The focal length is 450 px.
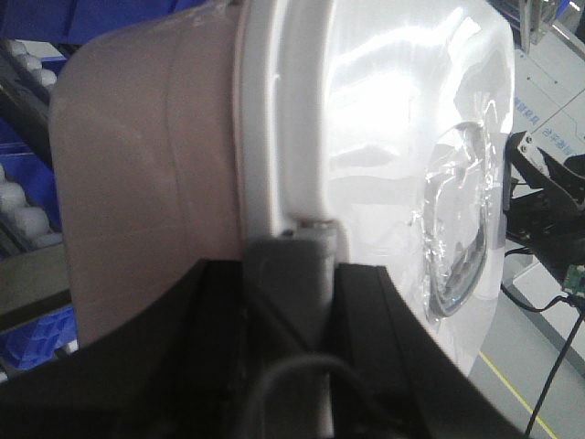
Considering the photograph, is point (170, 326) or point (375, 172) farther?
point (375, 172)

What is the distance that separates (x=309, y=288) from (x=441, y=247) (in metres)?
0.121

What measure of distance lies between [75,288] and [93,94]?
2.22 inches

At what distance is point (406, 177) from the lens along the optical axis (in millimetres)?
155

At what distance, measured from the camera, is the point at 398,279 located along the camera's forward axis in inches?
6.42

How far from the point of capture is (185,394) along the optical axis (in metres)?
0.071

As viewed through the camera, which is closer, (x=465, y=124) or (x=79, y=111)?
(x=79, y=111)

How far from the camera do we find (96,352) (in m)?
0.072

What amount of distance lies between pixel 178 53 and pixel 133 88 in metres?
0.015

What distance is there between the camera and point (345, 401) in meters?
0.080

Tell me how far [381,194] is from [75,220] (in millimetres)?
91

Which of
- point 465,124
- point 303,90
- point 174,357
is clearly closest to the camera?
point 174,357

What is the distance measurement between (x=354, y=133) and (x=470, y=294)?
16.3 centimetres

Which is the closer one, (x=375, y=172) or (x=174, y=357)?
(x=174, y=357)

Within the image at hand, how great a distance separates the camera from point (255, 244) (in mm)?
105

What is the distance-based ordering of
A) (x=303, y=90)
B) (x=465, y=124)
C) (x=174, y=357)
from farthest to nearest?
(x=465, y=124), (x=303, y=90), (x=174, y=357)

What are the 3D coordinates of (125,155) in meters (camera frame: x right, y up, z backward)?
(-0.041, 0.012, -0.120)

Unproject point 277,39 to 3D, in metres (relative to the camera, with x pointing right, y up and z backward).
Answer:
(-0.001, 0.037, -0.106)

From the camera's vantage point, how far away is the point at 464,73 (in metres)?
0.186

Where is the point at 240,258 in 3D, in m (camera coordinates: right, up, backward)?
(-0.010, -0.015, -0.112)

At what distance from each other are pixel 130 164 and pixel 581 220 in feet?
1.160

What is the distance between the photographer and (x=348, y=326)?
3.37 inches

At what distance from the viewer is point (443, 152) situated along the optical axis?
189mm
